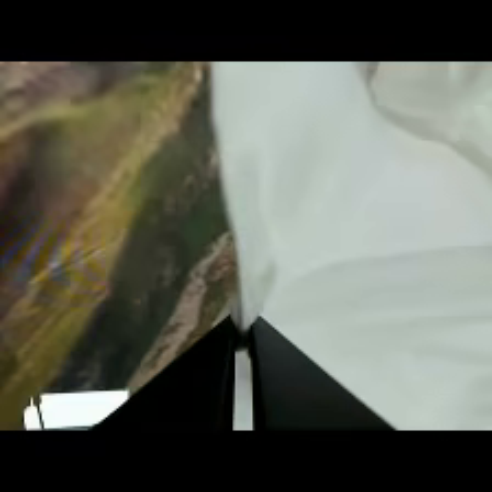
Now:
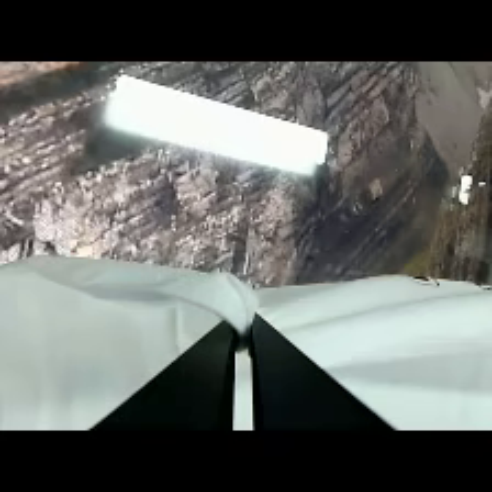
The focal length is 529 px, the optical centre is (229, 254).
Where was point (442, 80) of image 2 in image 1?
out of view
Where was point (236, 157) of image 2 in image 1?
out of view
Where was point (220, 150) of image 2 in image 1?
out of view
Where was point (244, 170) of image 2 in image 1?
out of view
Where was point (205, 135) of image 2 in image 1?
out of view
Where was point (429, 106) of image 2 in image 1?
out of view
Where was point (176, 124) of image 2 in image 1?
out of view
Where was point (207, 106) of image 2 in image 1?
out of view
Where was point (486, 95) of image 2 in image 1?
out of view
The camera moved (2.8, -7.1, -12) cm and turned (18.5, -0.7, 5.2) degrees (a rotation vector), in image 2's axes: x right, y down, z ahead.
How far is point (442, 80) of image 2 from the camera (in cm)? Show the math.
In image 1: out of view, so can't triangulate
Depth by eye ≈ 41.3 cm
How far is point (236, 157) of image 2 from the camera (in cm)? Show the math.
In image 1: out of view, so can't triangulate
Depth by eye ≈ 34.0 cm
